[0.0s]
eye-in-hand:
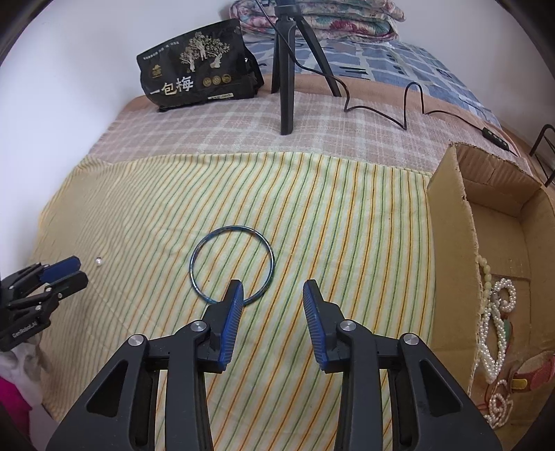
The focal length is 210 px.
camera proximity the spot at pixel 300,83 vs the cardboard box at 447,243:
the cardboard box at 447,243
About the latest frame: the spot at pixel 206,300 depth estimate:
0.148 meters
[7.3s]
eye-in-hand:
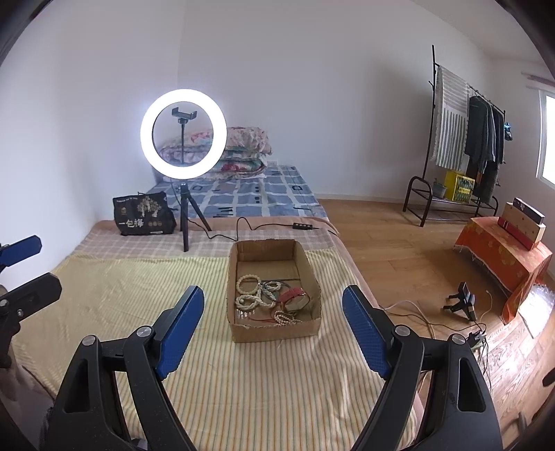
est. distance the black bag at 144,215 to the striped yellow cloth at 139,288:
0.300 meters
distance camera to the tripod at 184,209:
0.601 meters
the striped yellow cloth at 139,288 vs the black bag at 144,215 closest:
the striped yellow cloth
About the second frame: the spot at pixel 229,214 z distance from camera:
0.865 meters
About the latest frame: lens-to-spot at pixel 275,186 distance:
1.226 meters
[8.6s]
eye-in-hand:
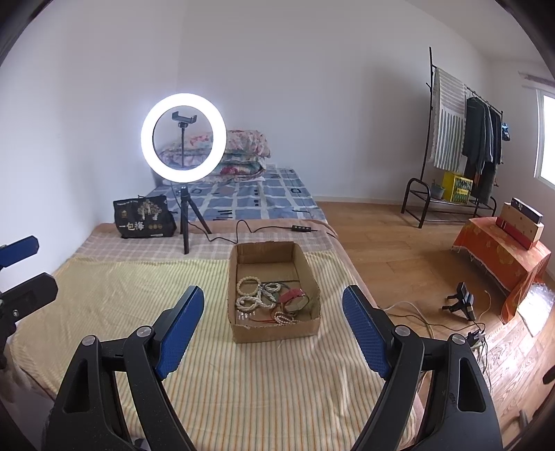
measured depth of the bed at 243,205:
1.001 meters
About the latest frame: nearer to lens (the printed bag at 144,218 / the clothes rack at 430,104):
the printed bag
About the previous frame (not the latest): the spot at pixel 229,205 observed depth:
0.945 meters
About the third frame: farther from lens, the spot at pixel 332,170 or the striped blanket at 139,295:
the spot at pixel 332,170
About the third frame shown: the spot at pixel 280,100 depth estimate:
1.499 meters
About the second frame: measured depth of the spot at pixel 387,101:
1.466 meters
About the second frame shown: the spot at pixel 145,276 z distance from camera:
0.481 meters
